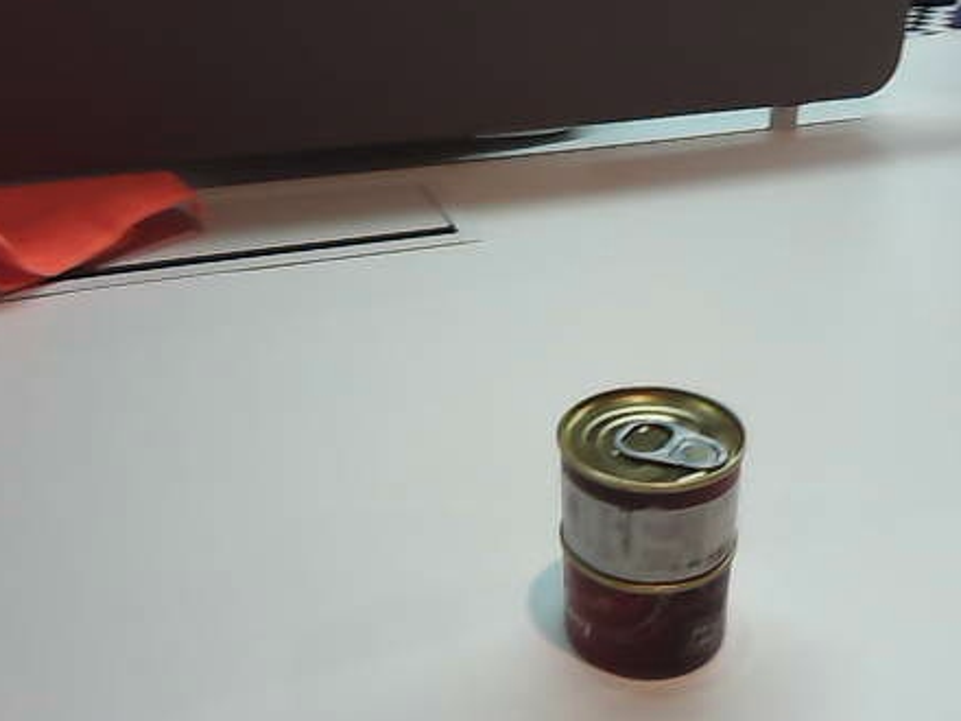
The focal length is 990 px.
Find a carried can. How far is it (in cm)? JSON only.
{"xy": [651, 453], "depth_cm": 27.5}
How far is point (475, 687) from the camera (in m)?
0.297
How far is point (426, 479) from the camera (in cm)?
38.8
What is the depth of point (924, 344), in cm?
48.9
